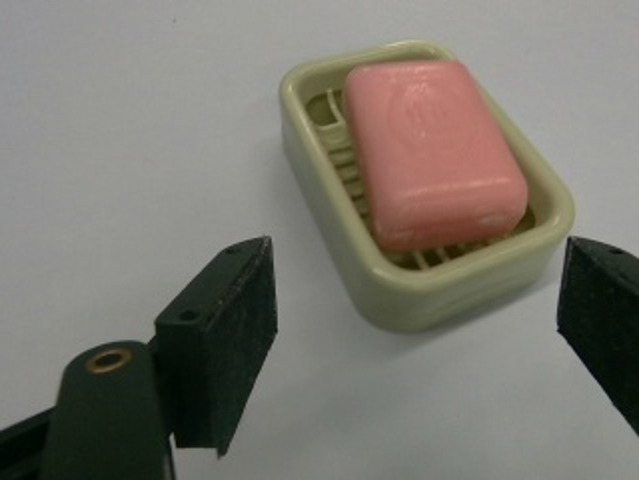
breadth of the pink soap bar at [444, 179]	5.3 cm
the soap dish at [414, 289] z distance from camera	13.8 cm
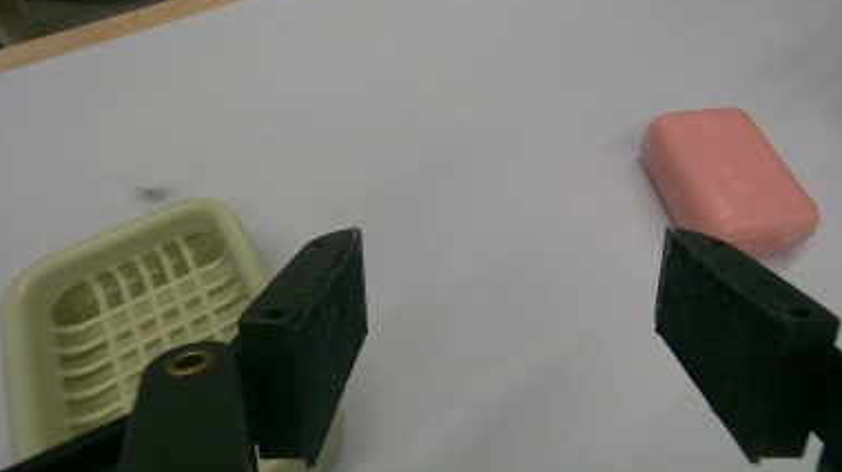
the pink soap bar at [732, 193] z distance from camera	21.0 cm
